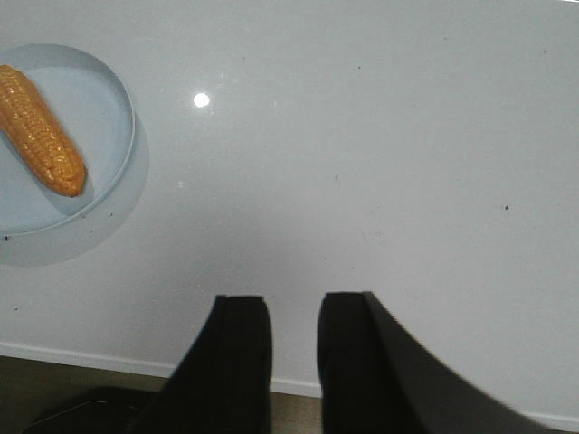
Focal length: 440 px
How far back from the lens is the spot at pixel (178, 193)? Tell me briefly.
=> Estimated at 0.39 meters.
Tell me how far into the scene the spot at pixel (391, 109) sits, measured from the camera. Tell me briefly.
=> I'd say 0.42 meters.
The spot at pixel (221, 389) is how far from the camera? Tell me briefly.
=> 0.07 meters.
